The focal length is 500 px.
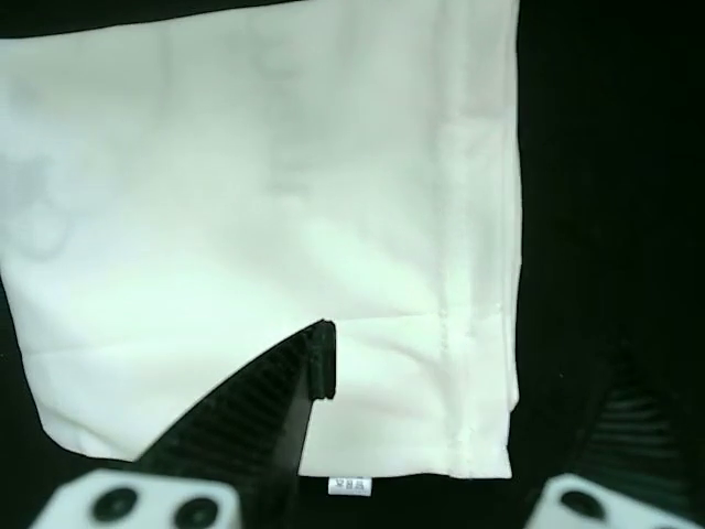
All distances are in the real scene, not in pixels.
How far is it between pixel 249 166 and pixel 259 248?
3.4cm

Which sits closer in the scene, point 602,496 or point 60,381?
point 602,496

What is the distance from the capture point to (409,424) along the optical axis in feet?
0.705

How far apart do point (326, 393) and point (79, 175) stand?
0.162m

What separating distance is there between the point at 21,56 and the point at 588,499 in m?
0.254

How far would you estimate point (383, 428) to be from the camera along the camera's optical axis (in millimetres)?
217

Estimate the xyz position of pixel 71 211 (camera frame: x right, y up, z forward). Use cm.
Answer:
(-12.2, 2.1, 22.1)

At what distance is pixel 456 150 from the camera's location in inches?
7.71

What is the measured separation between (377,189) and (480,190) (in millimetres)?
41

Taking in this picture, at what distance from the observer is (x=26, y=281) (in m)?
0.227

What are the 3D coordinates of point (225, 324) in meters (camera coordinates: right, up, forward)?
(-0.054, -0.029, 0.220)

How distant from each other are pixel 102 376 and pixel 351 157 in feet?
0.493

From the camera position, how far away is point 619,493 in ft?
0.246

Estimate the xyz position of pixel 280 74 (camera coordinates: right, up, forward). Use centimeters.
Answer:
(-2.7, 7.3, 20.0)

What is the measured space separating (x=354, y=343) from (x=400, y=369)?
22 millimetres

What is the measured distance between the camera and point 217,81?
20.4 cm

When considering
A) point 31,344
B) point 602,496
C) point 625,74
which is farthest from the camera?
point 31,344

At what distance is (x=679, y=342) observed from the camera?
19.3 centimetres

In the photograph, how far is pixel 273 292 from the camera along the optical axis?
8.45 inches

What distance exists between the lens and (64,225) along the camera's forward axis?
0.222 m

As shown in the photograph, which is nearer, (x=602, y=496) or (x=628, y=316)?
(x=602, y=496)

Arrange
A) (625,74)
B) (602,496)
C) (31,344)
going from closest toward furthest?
(602,496) < (625,74) < (31,344)
